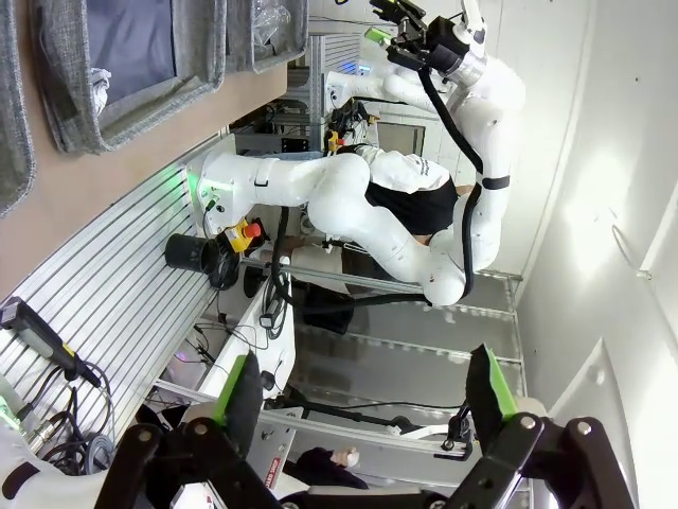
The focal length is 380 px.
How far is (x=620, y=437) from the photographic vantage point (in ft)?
5.127

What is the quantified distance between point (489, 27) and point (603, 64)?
40.19 inches

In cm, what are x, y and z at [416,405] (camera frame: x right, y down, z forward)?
(56.3, 110.3, 273.8)

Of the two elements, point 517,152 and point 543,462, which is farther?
point 517,152

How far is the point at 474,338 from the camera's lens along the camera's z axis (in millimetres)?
3373

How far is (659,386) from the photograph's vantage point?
134.3 centimetres

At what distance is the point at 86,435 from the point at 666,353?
2.230m

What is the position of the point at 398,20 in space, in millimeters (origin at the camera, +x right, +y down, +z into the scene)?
(96, -408, 562)

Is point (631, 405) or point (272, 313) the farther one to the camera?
point (631, 405)

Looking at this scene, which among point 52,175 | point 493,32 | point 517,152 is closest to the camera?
point 52,175

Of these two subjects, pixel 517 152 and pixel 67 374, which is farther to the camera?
pixel 517 152

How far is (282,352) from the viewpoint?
4.733 ft

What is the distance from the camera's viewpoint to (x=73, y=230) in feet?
1.241

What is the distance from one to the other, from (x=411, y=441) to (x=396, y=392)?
2.313m

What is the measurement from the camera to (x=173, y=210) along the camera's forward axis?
31.97 inches

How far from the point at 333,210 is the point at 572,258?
2.713m

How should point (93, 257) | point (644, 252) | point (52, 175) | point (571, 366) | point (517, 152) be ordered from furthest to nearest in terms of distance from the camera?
point (517, 152) > point (571, 366) > point (644, 252) > point (93, 257) > point (52, 175)

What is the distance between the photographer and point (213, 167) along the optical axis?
875 millimetres

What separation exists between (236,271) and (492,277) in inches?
139.35

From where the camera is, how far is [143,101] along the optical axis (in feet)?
1.450

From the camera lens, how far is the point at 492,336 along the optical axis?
340.6 cm

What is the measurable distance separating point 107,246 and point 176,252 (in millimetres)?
201

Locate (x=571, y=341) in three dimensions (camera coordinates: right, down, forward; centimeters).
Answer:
(170.3, 60.9, 246.2)
